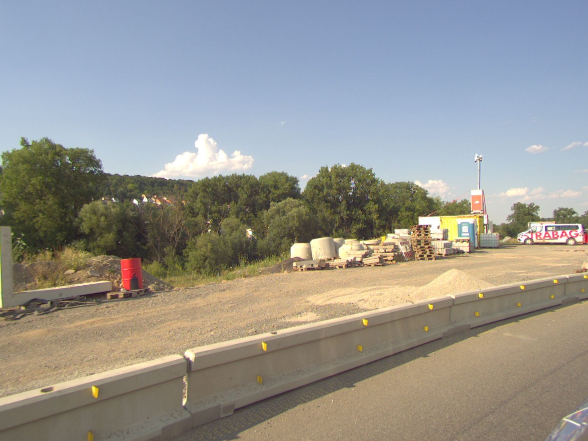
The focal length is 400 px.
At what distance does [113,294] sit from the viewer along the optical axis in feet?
34.4

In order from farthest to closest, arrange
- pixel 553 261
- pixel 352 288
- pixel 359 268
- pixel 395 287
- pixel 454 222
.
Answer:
1. pixel 454 222
2. pixel 553 261
3. pixel 359 268
4. pixel 352 288
5. pixel 395 287

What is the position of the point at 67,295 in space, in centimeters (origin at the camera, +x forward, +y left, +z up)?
(967, 583, -185)

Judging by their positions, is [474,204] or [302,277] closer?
[302,277]

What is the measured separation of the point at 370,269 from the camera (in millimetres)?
15017

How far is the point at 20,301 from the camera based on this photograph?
8716mm

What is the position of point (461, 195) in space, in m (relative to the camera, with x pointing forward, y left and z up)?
(40.16, -16.15, 2.39)

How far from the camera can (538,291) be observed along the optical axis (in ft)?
23.6

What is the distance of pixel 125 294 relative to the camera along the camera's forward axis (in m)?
10.3

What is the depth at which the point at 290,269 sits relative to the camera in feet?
52.2

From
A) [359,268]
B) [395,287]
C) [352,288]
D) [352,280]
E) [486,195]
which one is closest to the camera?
[395,287]

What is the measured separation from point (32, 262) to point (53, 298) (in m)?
2.31

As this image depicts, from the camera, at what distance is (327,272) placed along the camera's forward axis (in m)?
14.6

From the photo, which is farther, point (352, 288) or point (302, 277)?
point (302, 277)

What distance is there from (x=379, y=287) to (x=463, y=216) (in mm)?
26648

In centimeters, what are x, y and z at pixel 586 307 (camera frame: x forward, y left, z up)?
(746, -512, -148)

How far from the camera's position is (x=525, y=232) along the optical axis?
41.5 m

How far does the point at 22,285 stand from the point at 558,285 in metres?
12.5

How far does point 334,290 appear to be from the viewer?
10.5 m

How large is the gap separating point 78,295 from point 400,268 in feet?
36.3

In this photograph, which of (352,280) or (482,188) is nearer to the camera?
(352,280)

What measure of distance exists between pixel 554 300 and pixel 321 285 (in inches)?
220

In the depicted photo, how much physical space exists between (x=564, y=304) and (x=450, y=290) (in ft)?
6.48
